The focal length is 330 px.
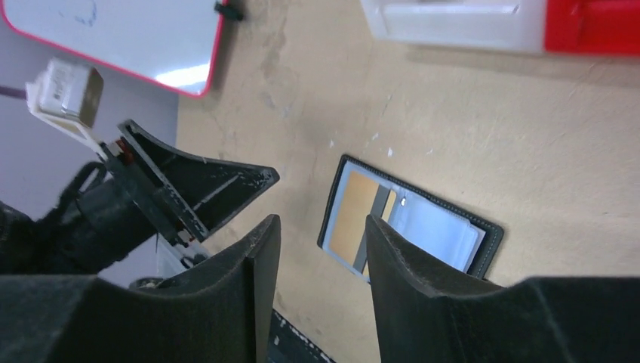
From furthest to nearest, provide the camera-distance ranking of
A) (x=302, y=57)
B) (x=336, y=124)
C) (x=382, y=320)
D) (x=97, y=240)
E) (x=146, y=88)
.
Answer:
1. (x=146, y=88)
2. (x=302, y=57)
3. (x=336, y=124)
4. (x=97, y=240)
5. (x=382, y=320)

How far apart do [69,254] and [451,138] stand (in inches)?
11.28

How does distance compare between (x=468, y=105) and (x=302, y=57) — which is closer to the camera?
(x=468, y=105)

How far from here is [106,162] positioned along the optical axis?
22.5 centimetres

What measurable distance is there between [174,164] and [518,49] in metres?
0.24

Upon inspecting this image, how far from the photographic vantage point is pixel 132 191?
229mm

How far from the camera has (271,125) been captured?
0.41 meters

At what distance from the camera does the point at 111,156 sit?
0.23 metres

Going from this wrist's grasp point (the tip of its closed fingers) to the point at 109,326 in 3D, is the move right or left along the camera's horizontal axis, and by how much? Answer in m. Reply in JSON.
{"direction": "left", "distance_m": 0.024}

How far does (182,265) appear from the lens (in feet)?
2.01

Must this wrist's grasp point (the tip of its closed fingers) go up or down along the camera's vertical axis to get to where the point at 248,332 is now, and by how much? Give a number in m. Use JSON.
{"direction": "down", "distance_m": 0.024}

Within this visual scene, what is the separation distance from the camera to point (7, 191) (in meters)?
0.51

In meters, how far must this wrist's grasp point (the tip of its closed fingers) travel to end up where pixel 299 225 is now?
0.23

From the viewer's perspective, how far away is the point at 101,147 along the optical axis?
0.742ft

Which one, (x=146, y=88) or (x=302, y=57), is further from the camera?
(x=146, y=88)

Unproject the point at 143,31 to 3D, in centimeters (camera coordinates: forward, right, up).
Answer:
(44.8, -25.3, 21.5)

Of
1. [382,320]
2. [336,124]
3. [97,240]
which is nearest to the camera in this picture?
[382,320]

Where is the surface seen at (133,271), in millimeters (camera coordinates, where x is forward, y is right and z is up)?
(690, -410, -180)

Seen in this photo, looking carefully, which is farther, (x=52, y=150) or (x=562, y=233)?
(x=52, y=150)

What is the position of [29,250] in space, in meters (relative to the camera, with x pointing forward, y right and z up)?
(0.207, -0.190, -0.040)

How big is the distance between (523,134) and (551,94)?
0.03 meters

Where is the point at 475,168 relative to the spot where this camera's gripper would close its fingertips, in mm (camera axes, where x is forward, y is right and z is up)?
(87, 109, 29)

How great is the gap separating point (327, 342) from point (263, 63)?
1.117 feet

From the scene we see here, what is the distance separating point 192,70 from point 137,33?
0.09 meters

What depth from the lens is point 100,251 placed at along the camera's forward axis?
0.23m

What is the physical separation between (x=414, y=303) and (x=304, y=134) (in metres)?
0.31

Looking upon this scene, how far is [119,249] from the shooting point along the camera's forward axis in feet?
0.79
